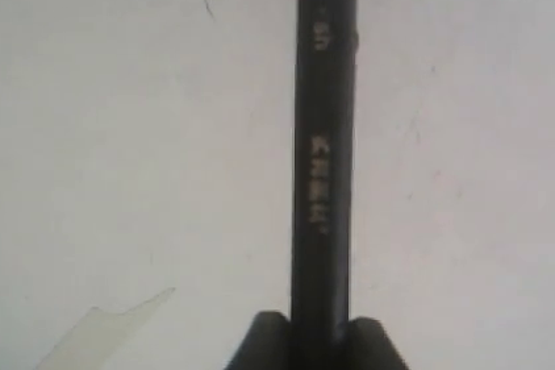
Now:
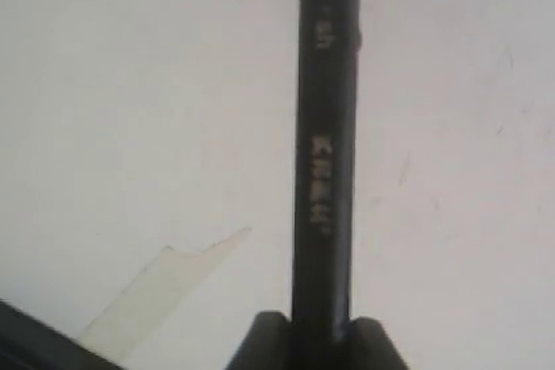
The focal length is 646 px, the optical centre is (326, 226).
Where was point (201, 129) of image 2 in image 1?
[117, 201]
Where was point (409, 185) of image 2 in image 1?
hidden
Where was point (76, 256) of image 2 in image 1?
[6, 318]
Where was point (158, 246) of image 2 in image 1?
[85, 307]
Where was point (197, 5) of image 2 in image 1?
[103, 92]
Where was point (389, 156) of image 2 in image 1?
hidden
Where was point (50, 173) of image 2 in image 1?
out of view
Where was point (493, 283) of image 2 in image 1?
[419, 328]
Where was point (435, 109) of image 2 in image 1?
hidden
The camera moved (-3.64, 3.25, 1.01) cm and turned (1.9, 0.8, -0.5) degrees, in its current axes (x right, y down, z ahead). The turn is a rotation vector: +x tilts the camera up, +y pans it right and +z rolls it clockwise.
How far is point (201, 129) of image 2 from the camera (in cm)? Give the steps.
Match in image 1: (117, 201)
Lens distortion: small
With the camera's turn undone = (117, 201) rotated by (-1.9, -0.8, 0.5) degrees = (107, 220)
Shift in x = 107 - 201 = -94 px
Pixels from centre = 107 - 326 = -219 px
Depth = (focal length · move right - pixels from centre · move ahead) / shift = (646 · (-3.64) - (-219) · 1.01) / (-94) = (-2351.44 - (-221.19)) / (-94) = -2130.25 / (-94) = 22.7 cm
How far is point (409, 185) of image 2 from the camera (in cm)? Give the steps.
Match in image 1: hidden, so can't triangulate
Depth by eye ≈ 25.6 cm
